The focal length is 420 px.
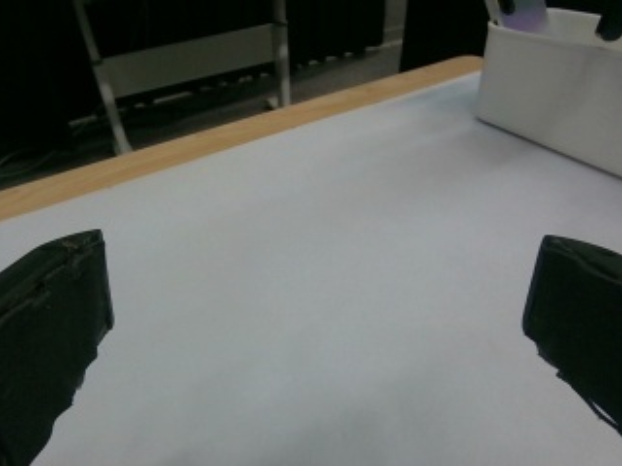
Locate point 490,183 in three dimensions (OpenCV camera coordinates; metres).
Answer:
(0.151, -0.042, 0.370)

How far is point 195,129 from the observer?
6.093 feet

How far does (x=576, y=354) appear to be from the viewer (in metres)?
0.082

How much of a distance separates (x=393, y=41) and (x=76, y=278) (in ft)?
9.859

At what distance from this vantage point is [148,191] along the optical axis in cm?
36.5

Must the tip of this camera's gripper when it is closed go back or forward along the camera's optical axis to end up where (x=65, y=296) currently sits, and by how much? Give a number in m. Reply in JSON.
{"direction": "back", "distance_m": 0.044}

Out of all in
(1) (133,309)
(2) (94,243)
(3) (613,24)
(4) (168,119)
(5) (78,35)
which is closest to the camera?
(2) (94,243)

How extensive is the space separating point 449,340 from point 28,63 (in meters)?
1.634

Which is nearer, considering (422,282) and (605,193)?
(422,282)

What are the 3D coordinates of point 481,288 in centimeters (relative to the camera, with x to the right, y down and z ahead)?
(10.7, 3.5, 27.6)

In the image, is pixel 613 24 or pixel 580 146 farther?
pixel 580 146

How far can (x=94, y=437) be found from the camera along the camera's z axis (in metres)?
0.198

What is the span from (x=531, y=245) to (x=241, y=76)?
2.157 meters

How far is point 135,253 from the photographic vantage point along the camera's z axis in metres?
0.302

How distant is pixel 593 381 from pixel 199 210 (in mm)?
303

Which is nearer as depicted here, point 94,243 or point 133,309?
point 94,243

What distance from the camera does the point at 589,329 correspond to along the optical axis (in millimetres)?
79

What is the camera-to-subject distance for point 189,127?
188.1cm

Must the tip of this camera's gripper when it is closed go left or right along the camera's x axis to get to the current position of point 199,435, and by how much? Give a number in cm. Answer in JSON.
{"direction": "left", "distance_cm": 5.5}

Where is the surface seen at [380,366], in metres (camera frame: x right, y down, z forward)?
(0.037, 0.072, 0.233)

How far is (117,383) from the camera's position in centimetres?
22.2

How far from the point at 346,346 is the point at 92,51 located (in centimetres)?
154.0

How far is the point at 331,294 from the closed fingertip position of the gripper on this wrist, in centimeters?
16.3

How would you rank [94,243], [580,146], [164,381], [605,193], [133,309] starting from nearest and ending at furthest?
[94,243] → [164,381] → [133,309] → [605,193] → [580,146]

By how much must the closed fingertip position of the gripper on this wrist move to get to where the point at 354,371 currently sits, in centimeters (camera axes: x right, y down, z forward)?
(2.3, 6.7, 11.6)

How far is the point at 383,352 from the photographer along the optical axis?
0.239 m
